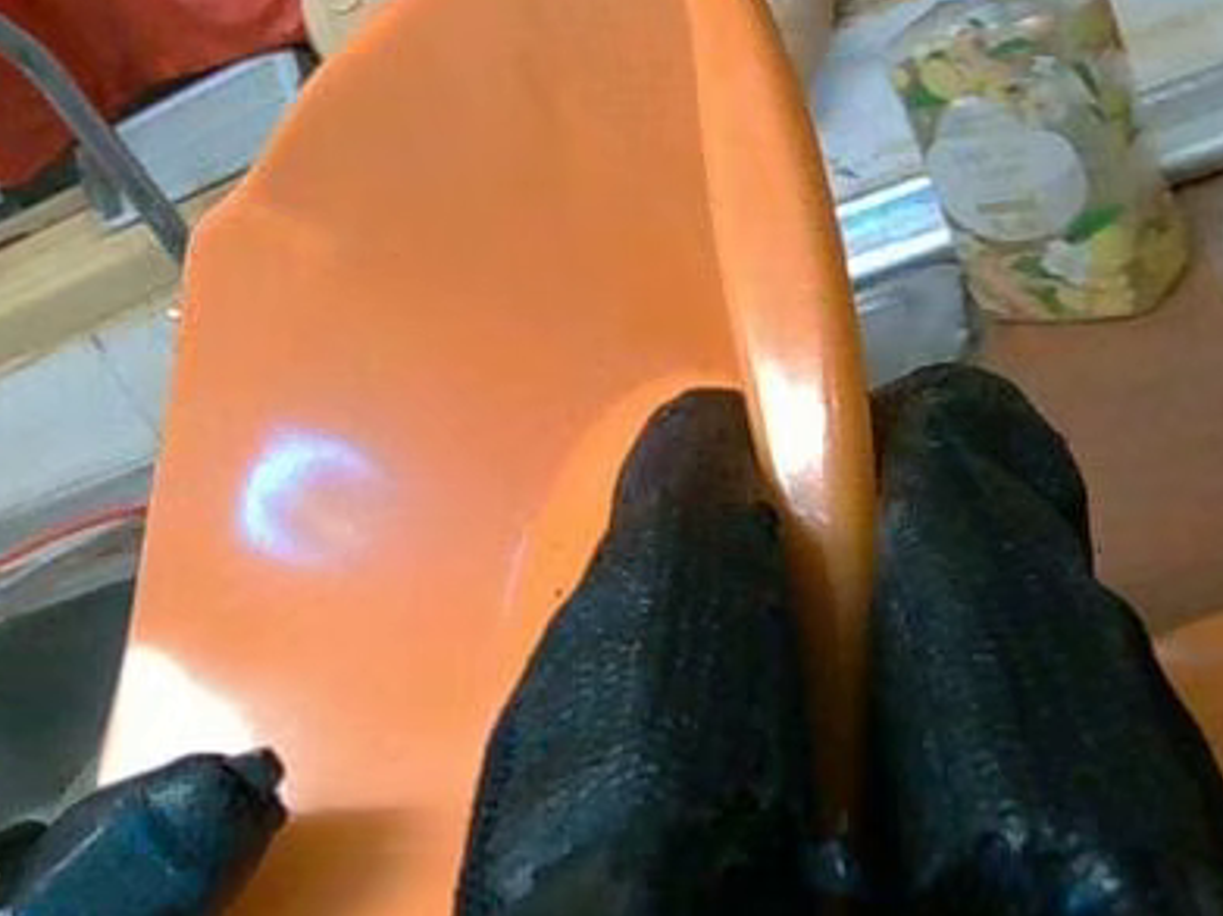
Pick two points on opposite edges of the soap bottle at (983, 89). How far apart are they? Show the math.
Real size: about 8.0 cm
Opposite edges: (908, 115), (1121, 44)
Size in pixels = sqrt((1121 - 908)^2 + (115 - 44)^2) = 225 px
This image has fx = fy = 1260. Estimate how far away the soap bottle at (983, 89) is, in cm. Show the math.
Distance from the camera = focal length * real size / size in pixels = 1260 * 8.0 / 225 = 44.8 cm
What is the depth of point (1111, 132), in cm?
44.2
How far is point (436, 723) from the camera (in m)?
0.213
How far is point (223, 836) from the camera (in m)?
0.195
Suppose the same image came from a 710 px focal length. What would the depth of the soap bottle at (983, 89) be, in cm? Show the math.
Distance from the camera = focal length * real size / size in pixels = 710 * 8.0 / 225 = 25.2 cm
